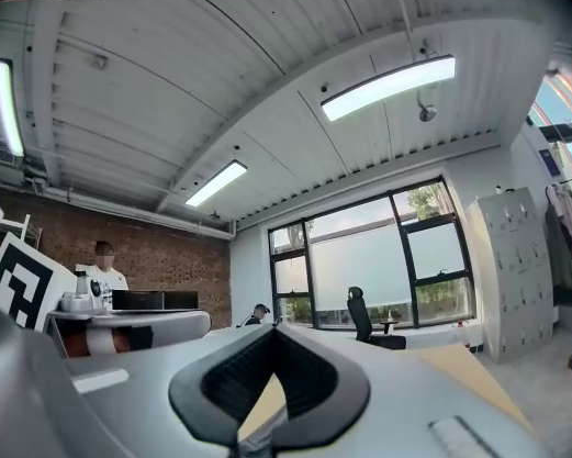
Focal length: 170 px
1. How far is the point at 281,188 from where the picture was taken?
Roughly 278.7 cm from the viewpoint.
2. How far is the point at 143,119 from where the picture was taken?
Roughly 117.3 cm from the viewpoint.
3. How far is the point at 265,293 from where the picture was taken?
Roughly 310.2 cm from the viewpoint.
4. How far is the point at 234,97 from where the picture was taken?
Roughly 126.0 cm from the viewpoint.
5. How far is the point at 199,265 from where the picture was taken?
Roughly 318.4 cm from the viewpoint.
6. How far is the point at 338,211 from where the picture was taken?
Roughly 297.9 cm from the viewpoint.
